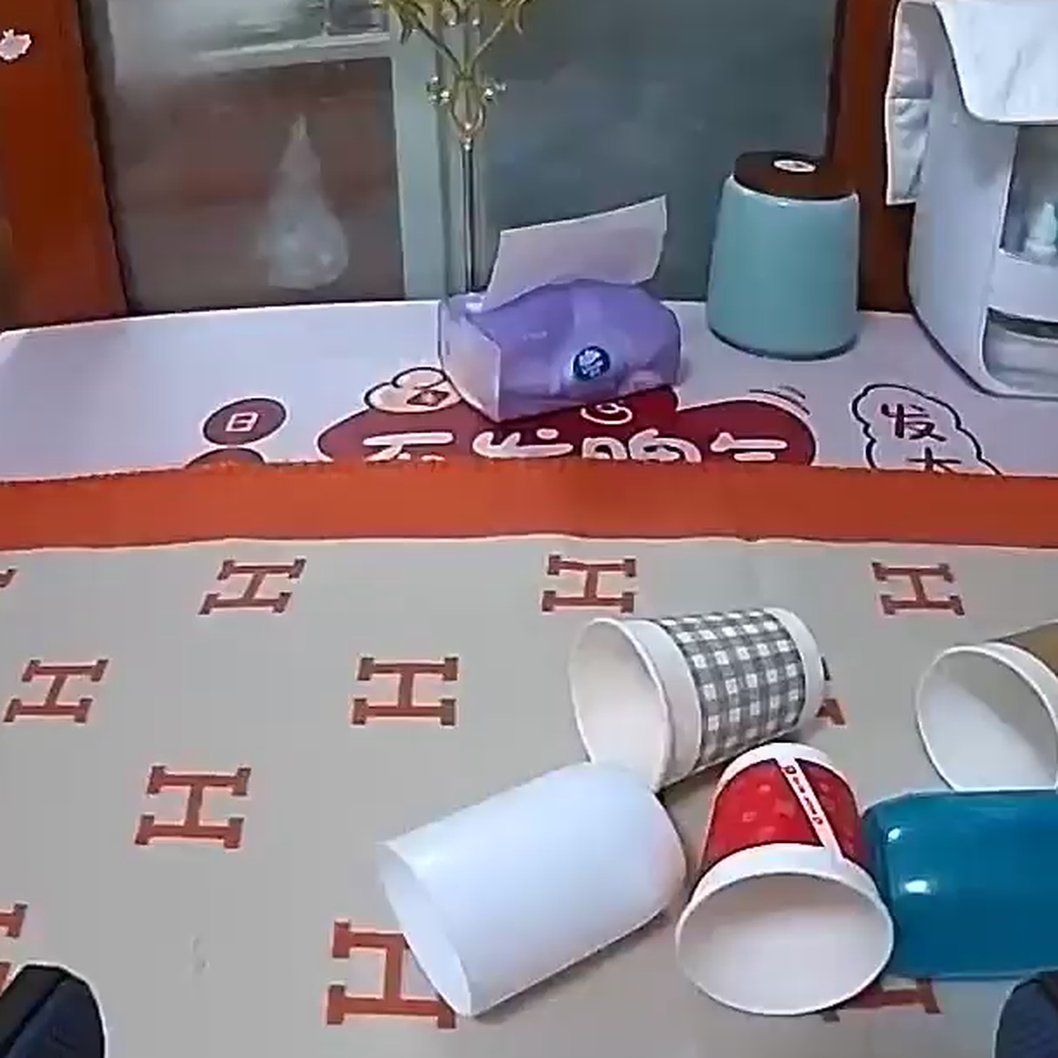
Horizontal move in the image needed to bring the white plastic cup at pixel [527, 882] to the blue plastic cup at pixel [998, 882]: right.
If the red paper cup at pixel [787, 922] were picked up and set down at the blue plastic cup at pixel [998, 882], it would have traveled across the image to the right.
